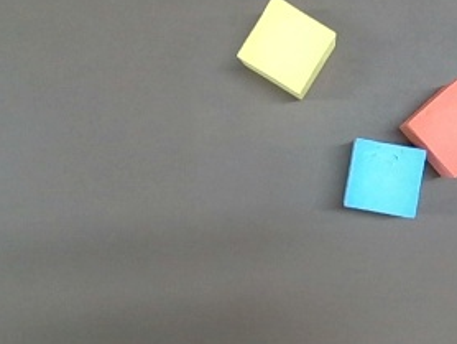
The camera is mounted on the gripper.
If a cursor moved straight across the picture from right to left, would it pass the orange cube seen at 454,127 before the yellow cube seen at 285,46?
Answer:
yes
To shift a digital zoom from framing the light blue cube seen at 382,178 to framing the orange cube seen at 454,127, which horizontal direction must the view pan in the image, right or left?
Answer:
right
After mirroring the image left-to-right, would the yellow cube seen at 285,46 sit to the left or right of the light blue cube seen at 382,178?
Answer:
right
